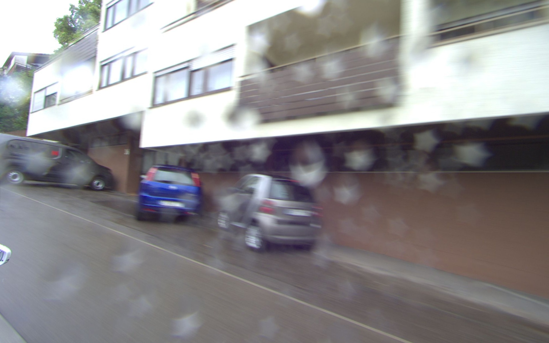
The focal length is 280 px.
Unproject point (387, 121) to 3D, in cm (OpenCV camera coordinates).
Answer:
(211, -104, 533)

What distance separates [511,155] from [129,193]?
47.7 ft

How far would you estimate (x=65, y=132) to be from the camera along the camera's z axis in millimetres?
15647

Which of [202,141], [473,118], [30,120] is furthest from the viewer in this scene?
[30,120]

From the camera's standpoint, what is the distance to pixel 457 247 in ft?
19.7

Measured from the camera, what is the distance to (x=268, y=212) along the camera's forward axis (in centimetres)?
548

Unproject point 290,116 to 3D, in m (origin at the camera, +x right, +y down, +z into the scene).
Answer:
(0.35, -1.38, 6.45)

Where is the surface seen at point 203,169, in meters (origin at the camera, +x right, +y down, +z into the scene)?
(-2.79, -0.34, 10.85)

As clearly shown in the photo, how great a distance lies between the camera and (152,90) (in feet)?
33.1

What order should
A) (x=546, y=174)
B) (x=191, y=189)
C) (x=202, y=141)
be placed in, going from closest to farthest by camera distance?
1. (x=546, y=174)
2. (x=191, y=189)
3. (x=202, y=141)

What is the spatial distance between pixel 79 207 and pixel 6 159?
5.16m

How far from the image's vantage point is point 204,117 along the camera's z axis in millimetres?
8290

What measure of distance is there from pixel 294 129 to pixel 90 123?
433 inches

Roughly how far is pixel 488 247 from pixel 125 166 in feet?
47.6

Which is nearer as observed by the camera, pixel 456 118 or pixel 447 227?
pixel 456 118

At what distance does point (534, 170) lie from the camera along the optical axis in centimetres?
543

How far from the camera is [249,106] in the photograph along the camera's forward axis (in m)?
7.15

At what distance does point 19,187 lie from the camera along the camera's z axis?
10.3m

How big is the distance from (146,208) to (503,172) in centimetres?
791

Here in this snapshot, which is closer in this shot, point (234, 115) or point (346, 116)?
point (346, 116)

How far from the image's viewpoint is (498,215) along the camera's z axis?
18.6 ft

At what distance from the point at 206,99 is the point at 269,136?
8.92 ft

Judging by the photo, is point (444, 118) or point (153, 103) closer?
point (444, 118)
